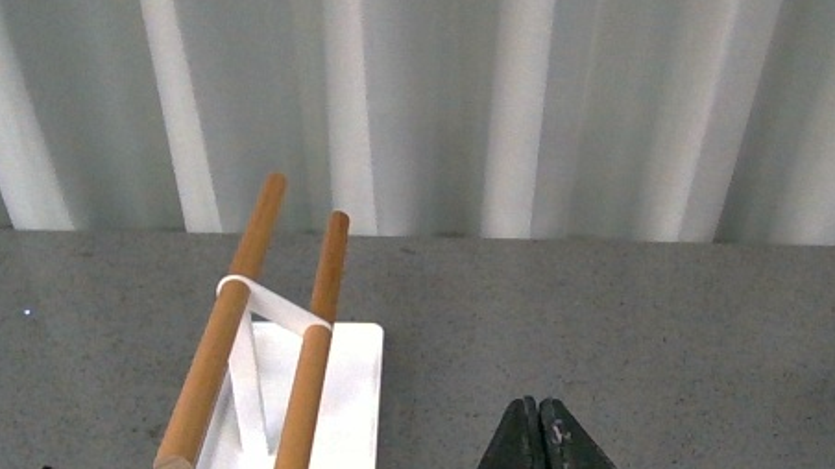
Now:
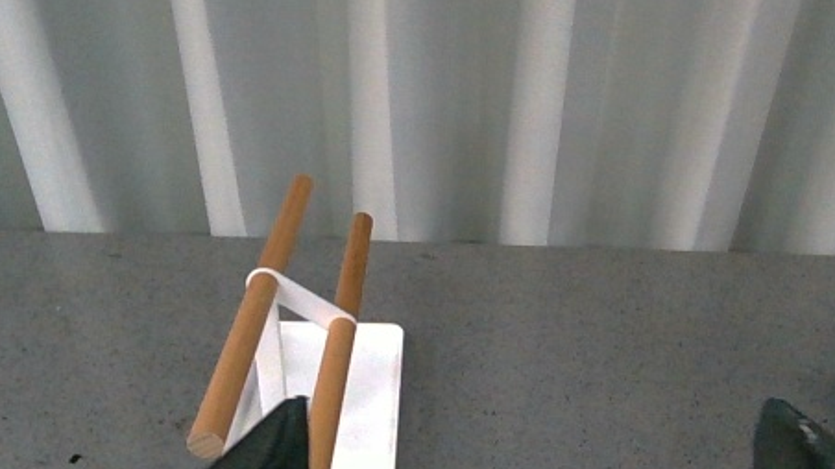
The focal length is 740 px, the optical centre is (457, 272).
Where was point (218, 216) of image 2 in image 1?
[193, 212]
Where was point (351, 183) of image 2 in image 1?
[329, 177]
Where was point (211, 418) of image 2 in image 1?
[179, 439]
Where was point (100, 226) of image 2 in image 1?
[71, 223]
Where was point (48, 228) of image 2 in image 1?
[17, 226]
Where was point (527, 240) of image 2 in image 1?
[509, 233]
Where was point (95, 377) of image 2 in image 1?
[66, 383]
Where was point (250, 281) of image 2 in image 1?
[221, 289]
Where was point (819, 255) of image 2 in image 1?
[803, 245]
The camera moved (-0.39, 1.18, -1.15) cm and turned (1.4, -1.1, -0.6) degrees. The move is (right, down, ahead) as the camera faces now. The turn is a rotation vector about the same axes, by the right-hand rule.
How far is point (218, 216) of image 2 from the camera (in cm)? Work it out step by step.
Match in image 1: (193, 212)
Lens distortion: small
With the camera's turn undone = (193, 212) rotated by (-1.4, 1.1, 0.6) degrees = (210, 228)
Shift in y = 228 - 216 = 12 px
Pixels from centre = 228 - 272 = -44 px
Depth = (focal length · move down - pixels from centre · move ahead) / shift = (740 · 1.18 - (-44) · (-1.15)) / 12 = (873.2 - 50.6) / 12 = 822.6 / 12 = 68.5 cm
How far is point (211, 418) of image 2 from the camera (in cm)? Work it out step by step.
Match in image 1: (179, 439)
Lens distortion: small
With the camera's turn undone = (179, 439) rotated by (-1.4, 1.1, 0.6) degrees = (192, 454)
Shift in y = 454 - 418 = 36 px
Pixels from centre = 454 - 272 = 182 px
Depth = (focal length · move down - pixels from centre · move ahead) / shift = (740 · 1.18 - 182 · (-1.15)) / 36 = (873.2 - (-209.3)) / 36 = 1082.5 / 36 = 30.1 cm
